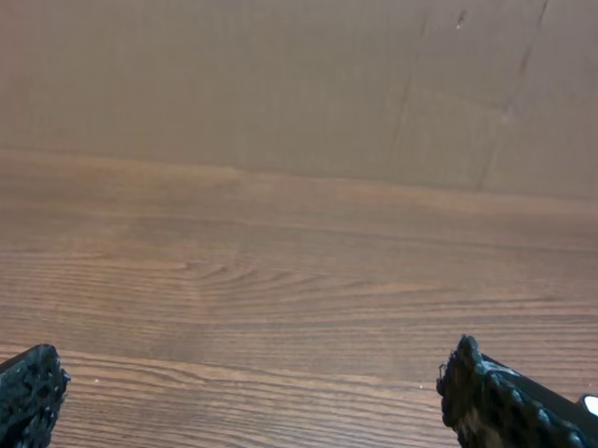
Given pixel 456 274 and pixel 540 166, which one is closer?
pixel 456 274

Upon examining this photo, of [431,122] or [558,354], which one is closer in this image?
[558,354]

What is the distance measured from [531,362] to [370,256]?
0.170 metres

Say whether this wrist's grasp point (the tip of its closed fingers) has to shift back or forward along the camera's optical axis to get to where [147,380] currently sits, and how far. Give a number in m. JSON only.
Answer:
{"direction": "forward", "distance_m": 0.181}

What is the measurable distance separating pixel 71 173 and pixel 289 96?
1.072 feet

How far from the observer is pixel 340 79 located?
0.567 meters

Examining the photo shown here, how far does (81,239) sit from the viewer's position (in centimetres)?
40.9

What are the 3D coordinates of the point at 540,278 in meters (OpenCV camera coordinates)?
(0.254, 0.058, 0.452)

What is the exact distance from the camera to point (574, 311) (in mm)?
408

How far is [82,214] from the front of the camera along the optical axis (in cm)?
45.0

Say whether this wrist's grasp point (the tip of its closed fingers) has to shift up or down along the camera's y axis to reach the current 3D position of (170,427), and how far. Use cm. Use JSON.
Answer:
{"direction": "down", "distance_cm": 9.5}

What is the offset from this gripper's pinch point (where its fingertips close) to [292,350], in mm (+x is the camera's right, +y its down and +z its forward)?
(4, 65, 223)

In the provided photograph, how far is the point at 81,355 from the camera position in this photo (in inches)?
11.19

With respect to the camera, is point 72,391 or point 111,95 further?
point 111,95

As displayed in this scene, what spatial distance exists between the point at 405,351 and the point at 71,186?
44.9cm

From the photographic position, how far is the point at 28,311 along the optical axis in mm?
314

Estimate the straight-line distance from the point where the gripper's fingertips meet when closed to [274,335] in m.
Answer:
0.242

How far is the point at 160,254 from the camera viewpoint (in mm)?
404

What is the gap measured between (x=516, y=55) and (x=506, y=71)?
22mm

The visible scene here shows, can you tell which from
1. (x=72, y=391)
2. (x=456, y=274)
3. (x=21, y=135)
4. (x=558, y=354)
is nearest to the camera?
(x=72, y=391)

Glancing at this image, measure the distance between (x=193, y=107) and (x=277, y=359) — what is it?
1.340 feet

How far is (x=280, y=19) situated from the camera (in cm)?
52.9

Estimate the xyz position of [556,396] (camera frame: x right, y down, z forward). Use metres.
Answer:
(0.045, 0.030, 0.075)

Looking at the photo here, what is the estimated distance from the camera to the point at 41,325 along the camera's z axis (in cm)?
30.3

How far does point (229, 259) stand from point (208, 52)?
1.009 ft

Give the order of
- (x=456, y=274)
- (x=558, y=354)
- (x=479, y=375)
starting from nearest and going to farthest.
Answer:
1. (x=479, y=375)
2. (x=558, y=354)
3. (x=456, y=274)

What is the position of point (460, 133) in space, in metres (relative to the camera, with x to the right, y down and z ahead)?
(0.232, -0.131, 0.610)
